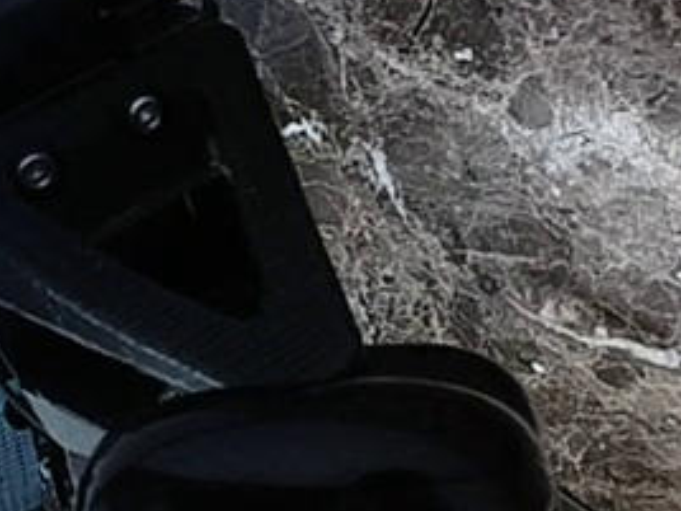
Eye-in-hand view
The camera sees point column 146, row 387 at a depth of 15cm.
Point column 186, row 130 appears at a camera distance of 15cm.
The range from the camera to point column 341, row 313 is 12cm.
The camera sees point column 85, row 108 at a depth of 14cm.
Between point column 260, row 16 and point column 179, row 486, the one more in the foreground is point column 179, row 486.
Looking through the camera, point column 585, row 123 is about 24cm away.
